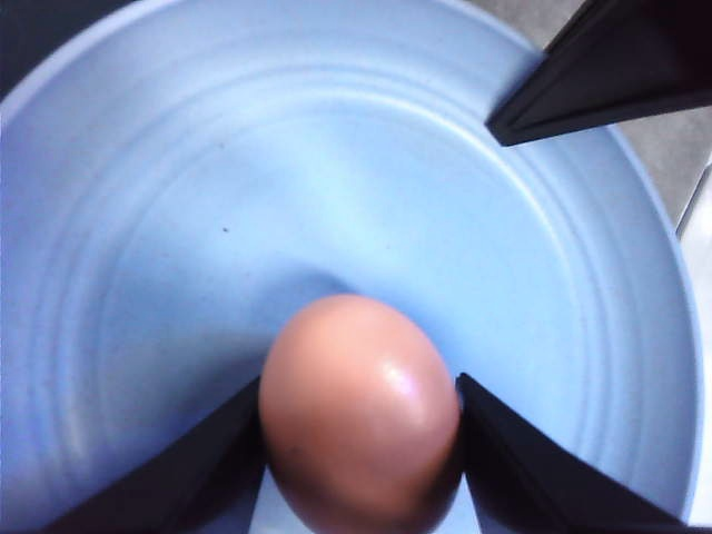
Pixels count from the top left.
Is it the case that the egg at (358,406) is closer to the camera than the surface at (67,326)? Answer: yes
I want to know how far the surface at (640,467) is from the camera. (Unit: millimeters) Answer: 150
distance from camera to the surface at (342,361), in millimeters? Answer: 95
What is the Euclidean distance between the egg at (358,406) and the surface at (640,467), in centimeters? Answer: 10.6
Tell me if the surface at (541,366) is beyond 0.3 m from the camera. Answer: no
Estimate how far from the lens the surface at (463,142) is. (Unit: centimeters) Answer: 15.4
